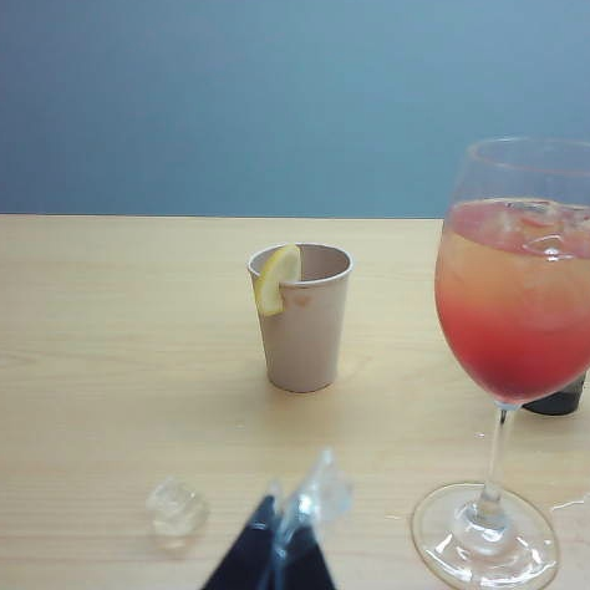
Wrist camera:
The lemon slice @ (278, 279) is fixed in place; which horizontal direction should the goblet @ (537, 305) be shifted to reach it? left
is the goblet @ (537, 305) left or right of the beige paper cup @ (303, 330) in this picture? right
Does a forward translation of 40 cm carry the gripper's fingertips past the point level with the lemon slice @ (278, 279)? yep
